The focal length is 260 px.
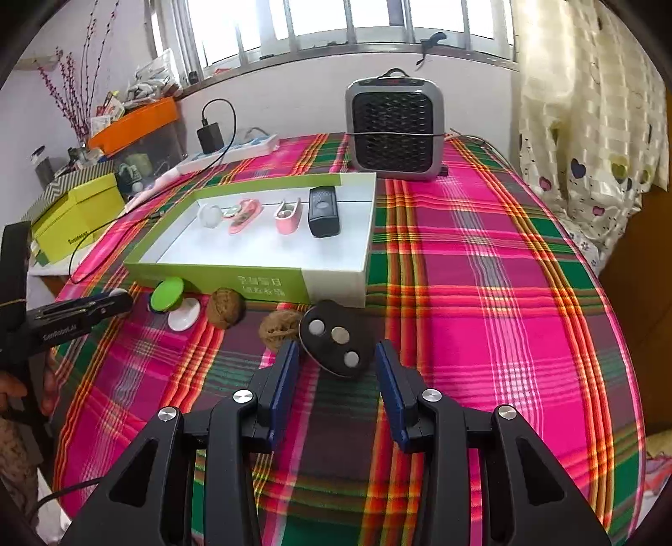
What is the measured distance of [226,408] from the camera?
6.7 cm

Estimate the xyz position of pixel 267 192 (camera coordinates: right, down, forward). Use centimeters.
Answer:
(-7.7, -10.4, 28.1)

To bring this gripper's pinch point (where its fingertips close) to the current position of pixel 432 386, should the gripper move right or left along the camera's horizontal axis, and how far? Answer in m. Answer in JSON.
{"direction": "right", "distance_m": 0.054}

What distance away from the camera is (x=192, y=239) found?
27.1 centimetres

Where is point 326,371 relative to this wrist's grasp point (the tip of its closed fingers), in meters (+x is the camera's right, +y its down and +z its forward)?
(-0.005, 0.017, 0.018)

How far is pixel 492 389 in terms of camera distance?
0.394 feet

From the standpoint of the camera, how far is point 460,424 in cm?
6.0

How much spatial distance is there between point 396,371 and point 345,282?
0.08 m

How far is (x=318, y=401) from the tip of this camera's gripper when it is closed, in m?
0.03

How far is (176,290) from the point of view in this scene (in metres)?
0.17

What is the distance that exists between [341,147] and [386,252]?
1.037 ft

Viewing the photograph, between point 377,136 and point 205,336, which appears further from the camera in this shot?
point 377,136

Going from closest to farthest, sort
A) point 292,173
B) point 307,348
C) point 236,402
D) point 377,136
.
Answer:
1. point 236,402
2. point 307,348
3. point 377,136
4. point 292,173

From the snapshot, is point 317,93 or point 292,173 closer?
point 292,173

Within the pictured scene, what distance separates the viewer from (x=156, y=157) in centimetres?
51.6

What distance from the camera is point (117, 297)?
0.18 metres

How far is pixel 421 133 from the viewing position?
243mm

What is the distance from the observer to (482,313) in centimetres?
15.7

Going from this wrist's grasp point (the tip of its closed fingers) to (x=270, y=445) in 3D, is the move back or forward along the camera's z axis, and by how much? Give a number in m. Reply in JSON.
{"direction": "back", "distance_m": 0.067}

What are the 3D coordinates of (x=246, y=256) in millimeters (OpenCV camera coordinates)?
(-82, -24, 232)

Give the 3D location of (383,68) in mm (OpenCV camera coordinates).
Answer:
(113, -489, 435)

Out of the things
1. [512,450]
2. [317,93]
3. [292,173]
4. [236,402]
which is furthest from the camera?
[317,93]

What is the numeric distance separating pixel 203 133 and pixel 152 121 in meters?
0.19

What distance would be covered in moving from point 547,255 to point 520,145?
480 millimetres

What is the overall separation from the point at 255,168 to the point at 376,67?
0.38 m

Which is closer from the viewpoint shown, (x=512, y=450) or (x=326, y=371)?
(x=512, y=450)

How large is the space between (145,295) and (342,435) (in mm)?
232
